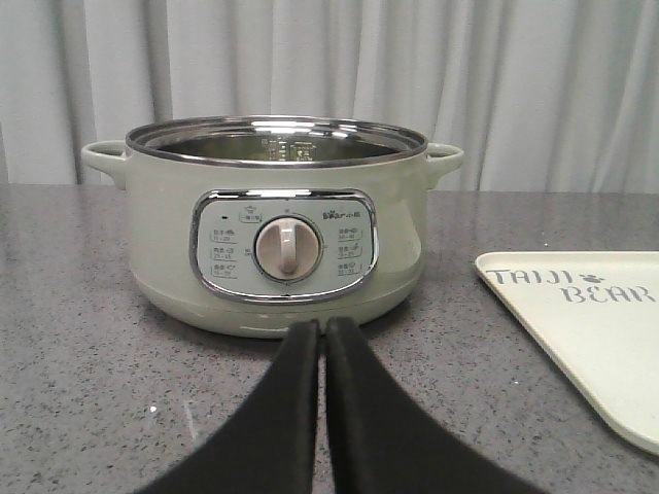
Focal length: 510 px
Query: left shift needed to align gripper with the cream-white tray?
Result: No
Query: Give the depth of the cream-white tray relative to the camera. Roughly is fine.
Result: I'd estimate 424 millimetres.
